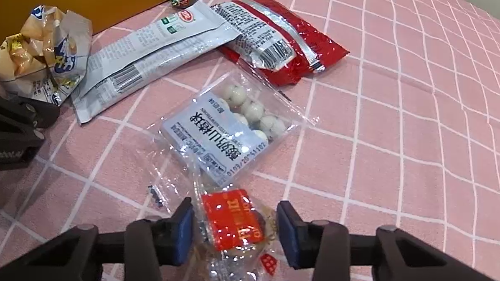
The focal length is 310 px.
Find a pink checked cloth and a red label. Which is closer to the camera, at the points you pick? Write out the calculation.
Pink checked cloth: at (443, 133), depth ≈ 22.2 cm
Red label: at (229, 213), depth ≈ 12.0 cm
Compare the depths: 12.0 < 22.2
Closer to the camera: red label
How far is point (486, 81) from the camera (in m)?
0.27
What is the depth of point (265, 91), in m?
0.22
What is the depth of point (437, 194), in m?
0.19
